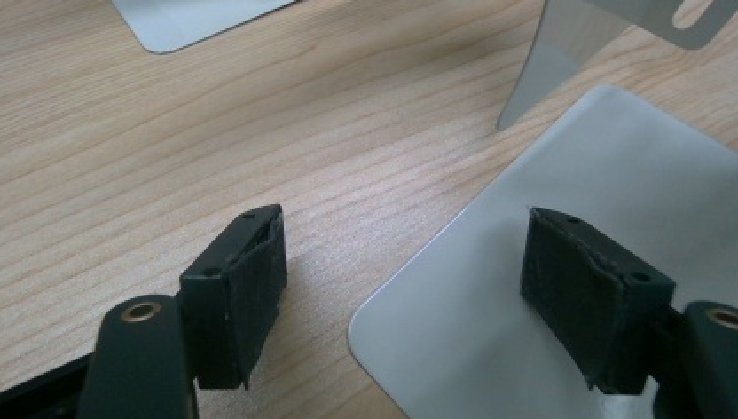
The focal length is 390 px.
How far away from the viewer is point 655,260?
0.370ft

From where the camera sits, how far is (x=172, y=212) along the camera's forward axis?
11.7cm

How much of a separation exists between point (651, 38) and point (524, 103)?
0.08 meters

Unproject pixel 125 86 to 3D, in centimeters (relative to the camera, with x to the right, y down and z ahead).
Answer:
(-9.1, -4.6, 14.3)

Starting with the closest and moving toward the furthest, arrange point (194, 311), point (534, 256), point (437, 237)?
point (194, 311), point (534, 256), point (437, 237)

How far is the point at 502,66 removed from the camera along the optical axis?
0.15 metres

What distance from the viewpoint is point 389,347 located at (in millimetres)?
99

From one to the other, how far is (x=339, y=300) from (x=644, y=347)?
6.8 cm

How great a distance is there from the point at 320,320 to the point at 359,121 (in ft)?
0.23

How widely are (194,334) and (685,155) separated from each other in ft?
0.52

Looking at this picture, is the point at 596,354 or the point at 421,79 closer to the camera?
the point at 596,354

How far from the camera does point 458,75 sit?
15.0 cm

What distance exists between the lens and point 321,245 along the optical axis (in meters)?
0.11

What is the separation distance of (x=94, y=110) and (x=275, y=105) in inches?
2.53

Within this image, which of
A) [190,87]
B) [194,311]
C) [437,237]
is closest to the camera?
[194,311]

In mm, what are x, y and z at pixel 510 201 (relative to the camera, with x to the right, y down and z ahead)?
(45, -3, 122)

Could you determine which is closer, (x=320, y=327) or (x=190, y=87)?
(x=320, y=327)

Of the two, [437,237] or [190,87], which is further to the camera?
[190,87]

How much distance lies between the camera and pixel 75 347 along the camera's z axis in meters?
0.10

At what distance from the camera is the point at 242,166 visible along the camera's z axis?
0.13 metres

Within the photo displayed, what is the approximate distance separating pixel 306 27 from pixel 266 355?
0.13 metres

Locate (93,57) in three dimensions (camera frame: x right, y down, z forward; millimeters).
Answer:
(-109, -60, 150)

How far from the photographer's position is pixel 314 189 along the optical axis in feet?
0.40
